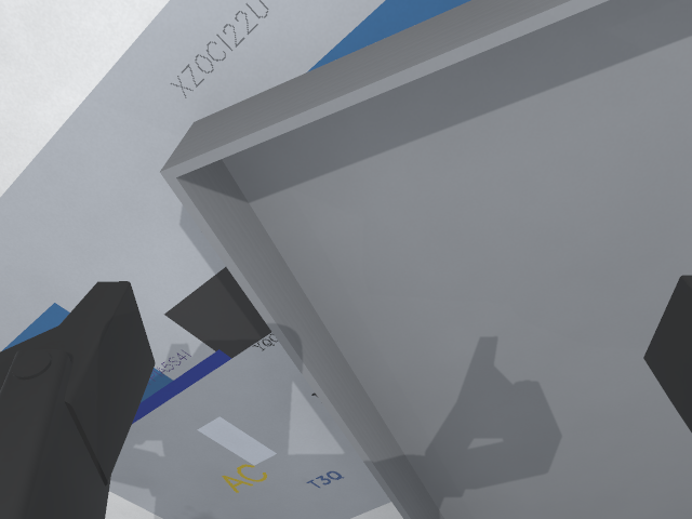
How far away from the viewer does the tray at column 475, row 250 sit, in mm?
162 millimeters

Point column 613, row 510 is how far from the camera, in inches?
9.7 inches

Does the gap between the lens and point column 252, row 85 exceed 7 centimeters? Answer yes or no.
yes

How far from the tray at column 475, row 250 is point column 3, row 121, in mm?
138 millimeters

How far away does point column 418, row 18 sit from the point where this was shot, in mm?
127 millimeters

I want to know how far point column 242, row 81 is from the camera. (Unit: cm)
13.8 centimeters

